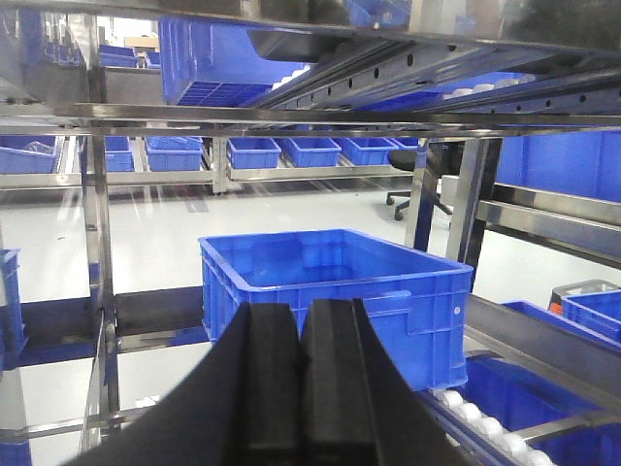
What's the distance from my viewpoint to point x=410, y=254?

About 80.6 centimetres.

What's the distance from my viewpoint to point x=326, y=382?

About 8.7 centimetres.

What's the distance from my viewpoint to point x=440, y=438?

About 7.2 centimetres.

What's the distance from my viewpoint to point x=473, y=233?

About 104.0 centimetres.

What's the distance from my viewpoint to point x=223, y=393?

About 8.1 centimetres.

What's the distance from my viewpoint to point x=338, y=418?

About 7.8 centimetres.

